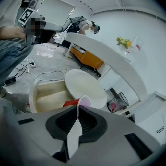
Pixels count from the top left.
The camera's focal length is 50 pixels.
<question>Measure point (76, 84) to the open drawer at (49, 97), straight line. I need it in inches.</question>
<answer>8.4 in</answer>
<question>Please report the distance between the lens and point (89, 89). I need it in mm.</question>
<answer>431 mm</answer>
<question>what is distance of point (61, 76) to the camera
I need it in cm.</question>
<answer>60.8 cm</answer>
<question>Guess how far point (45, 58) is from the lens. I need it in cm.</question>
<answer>68.9 cm</answer>
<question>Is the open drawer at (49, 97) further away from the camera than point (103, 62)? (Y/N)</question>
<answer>N</answer>
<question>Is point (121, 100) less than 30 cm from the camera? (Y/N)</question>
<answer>N</answer>
